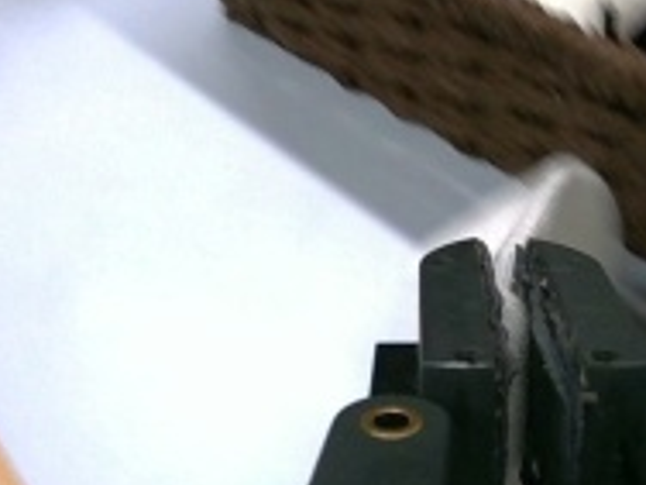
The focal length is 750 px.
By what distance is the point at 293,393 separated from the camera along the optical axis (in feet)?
0.621

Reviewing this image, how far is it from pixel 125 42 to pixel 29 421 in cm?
16.9

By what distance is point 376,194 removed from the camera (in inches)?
8.87

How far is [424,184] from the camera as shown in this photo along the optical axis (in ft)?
0.728

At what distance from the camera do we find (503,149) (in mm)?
208

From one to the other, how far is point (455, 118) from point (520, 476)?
14.7cm

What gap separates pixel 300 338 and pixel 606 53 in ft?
0.342

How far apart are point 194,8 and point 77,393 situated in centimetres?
17.9

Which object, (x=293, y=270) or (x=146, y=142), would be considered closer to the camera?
(x=293, y=270)

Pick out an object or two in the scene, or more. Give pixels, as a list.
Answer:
- cloth (558, 190)

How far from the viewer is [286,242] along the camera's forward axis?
0.732 feet

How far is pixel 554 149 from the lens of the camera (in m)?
0.188

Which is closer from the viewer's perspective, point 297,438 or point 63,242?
point 297,438

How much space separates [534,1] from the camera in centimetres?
16.5

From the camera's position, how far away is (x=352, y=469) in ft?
0.209

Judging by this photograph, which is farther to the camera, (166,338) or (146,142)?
(146,142)

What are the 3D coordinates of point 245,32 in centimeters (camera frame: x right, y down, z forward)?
(-2.9, -8.2, 30.1)

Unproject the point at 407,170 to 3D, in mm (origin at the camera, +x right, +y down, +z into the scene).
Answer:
(26, -22, 227)
